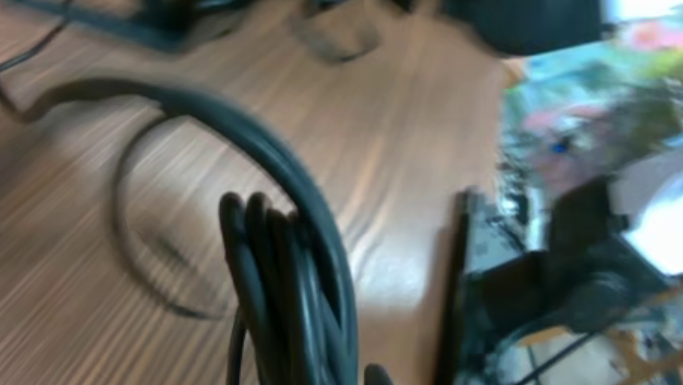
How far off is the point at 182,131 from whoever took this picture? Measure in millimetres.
333 mm

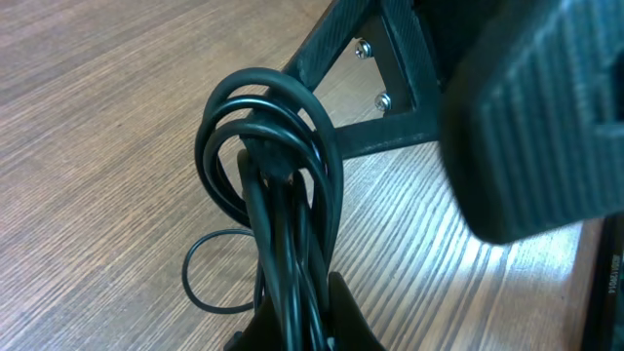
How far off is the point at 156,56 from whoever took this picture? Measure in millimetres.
305 mm

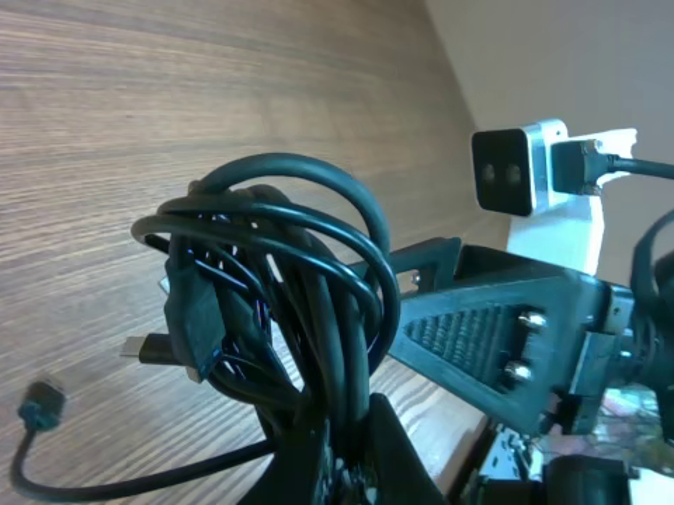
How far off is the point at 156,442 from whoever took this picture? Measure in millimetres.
277 mm

